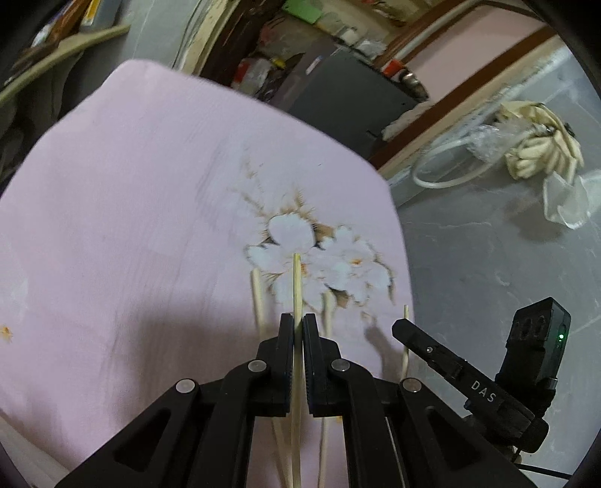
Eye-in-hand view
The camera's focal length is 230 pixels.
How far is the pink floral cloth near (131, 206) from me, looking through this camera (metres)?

Approx. 0.137 meters.

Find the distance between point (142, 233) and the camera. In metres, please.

Approx. 0.137 meters.

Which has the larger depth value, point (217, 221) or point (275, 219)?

Point (275, 219).

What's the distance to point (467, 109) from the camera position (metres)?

Approx. 0.428 meters.

